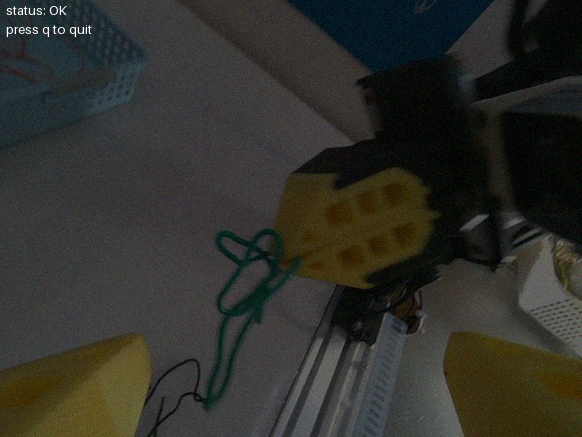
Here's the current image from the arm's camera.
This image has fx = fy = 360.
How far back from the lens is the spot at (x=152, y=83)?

Looks like 55.8 centimeters.

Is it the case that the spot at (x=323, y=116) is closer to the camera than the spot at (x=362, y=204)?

no

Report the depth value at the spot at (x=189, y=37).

About 66.9 centimeters from the camera.

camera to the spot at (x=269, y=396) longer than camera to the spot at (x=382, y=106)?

yes

